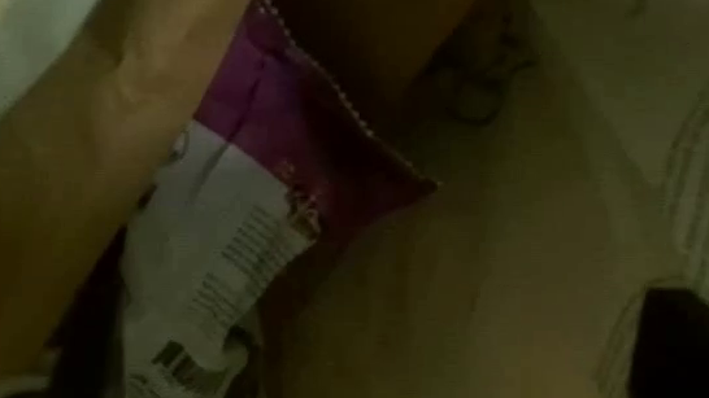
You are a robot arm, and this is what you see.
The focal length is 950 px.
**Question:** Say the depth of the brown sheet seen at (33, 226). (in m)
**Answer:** 0.199

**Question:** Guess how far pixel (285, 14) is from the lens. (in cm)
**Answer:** 27.6

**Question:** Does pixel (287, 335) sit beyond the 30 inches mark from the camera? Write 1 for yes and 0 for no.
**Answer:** 0

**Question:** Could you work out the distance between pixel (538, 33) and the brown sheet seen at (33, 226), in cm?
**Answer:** 14.4

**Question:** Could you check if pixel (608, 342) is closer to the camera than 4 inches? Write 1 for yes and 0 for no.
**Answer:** 0

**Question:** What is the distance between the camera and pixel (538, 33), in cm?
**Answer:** 26.7

